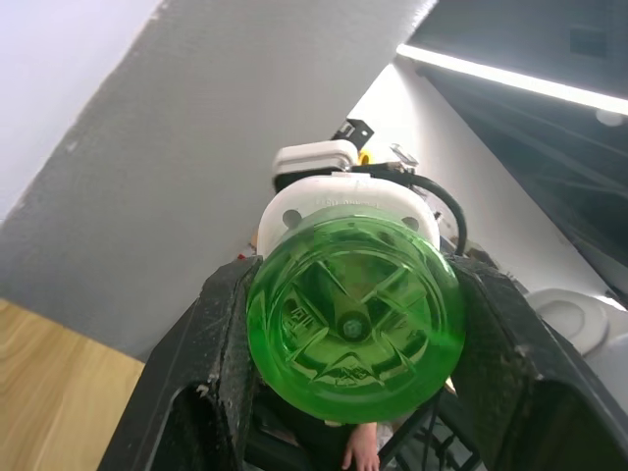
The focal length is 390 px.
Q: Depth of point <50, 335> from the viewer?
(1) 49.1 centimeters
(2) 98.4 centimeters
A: (1)
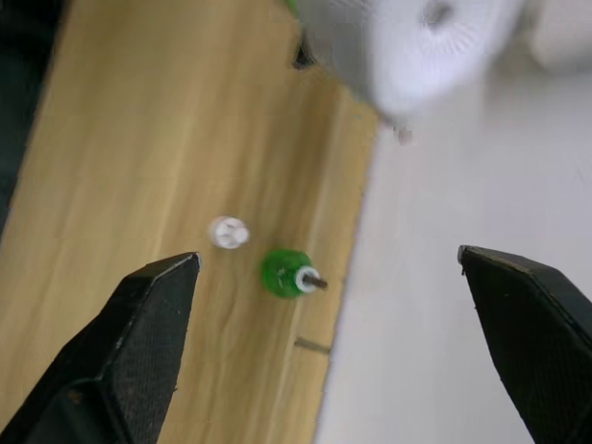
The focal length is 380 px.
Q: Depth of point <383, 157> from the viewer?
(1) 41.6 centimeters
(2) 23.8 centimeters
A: (1)
